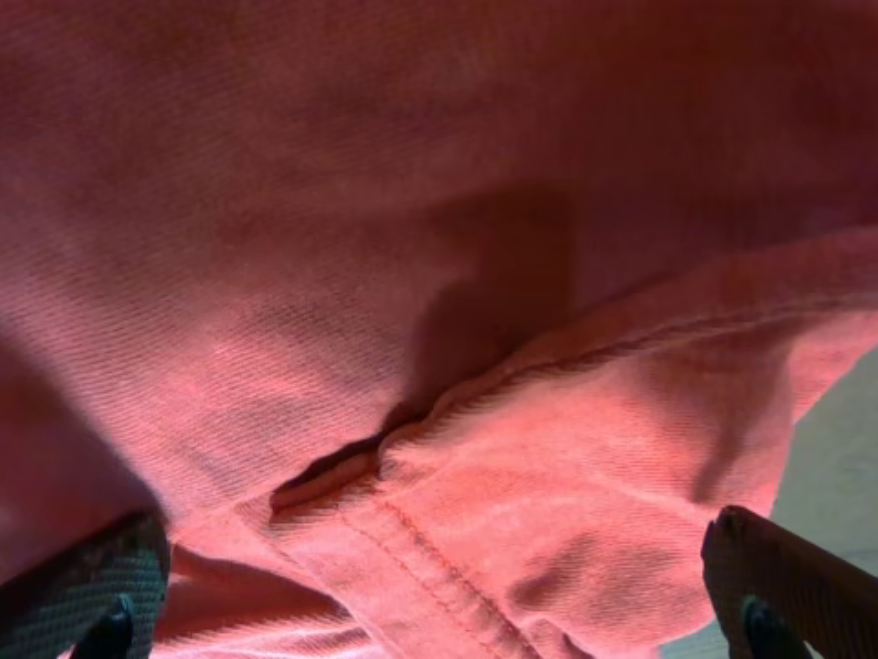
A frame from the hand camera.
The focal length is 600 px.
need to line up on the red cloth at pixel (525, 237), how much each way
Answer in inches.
right by 0.5, up by 1.9
